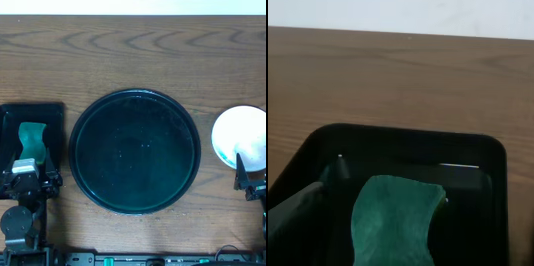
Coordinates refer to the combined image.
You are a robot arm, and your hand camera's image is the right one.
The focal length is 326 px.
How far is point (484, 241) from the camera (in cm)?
25.8
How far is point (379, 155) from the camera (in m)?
0.331
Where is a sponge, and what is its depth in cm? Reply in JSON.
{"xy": [395, 210], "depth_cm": 24.7}
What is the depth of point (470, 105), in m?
0.425
